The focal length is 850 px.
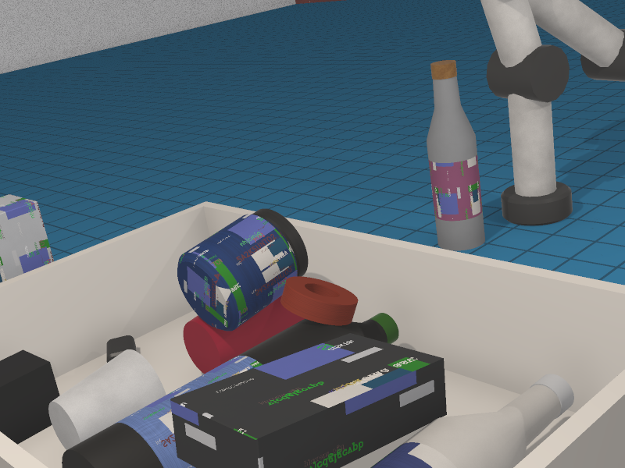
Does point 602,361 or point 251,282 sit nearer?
point 602,361

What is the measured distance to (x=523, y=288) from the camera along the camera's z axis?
685 mm

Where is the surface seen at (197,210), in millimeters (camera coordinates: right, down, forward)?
(-135, -27, 989)

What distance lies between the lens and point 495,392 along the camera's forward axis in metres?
0.737

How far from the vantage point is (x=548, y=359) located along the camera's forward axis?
0.692 metres

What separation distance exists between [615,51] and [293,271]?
1.955 feet

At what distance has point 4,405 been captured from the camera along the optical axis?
76.5cm

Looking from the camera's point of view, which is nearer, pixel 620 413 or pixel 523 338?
pixel 620 413

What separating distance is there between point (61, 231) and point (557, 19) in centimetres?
84.7

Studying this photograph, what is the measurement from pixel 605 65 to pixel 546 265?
0.328 meters

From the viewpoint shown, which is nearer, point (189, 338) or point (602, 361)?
point (602, 361)

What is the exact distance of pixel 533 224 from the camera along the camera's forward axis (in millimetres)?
1096

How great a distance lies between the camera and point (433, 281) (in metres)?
0.757

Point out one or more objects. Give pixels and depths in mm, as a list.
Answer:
- box (311,407): 526 mm
- bottle (453,165): 1022 mm
- jar (241,268): 747 mm

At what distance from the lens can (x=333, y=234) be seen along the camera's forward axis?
0.837 meters

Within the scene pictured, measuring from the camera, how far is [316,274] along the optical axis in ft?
2.888

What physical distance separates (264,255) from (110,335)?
26.5cm

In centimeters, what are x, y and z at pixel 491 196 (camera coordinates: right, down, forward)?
(26.1, -5.5, 123.7)
